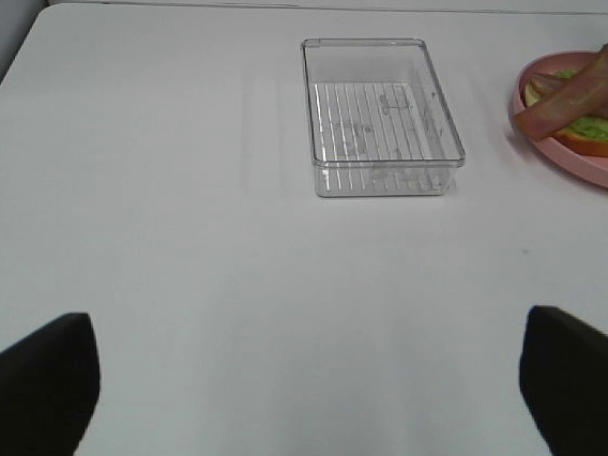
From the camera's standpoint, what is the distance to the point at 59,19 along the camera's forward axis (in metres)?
0.644

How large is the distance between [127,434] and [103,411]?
0.076 ft

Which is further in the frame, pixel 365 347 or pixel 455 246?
pixel 455 246

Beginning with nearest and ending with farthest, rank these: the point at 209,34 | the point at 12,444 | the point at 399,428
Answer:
the point at 12,444
the point at 399,428
the point at 209,34

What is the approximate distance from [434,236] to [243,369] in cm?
19.8

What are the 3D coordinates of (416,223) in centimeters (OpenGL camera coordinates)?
(10.0, 0.4, -46.5)

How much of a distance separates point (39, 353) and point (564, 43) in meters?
0.724

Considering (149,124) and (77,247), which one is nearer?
(77,247)

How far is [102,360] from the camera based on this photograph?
37.3 cm

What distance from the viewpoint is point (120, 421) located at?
34.8 cm

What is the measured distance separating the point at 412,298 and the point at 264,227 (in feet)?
0.447

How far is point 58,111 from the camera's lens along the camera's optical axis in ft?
1.760

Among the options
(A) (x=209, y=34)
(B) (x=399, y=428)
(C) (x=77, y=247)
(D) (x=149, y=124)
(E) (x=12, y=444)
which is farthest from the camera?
(A) (x=209, y=34)

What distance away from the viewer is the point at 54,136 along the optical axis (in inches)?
20.21

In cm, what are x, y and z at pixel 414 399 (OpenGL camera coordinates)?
(7.5, -11.6, -36.4)

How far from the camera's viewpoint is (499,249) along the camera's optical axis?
44.9 cm

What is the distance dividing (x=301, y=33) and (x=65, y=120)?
0.295 meters

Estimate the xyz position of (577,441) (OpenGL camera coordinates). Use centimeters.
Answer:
(5.2, -4.0, -10.2)

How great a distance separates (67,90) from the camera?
558mm

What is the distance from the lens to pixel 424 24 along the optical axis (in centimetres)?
67.8

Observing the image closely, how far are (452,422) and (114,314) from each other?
0.819 ft

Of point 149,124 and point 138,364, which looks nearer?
point 138,364

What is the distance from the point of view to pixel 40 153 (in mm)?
498
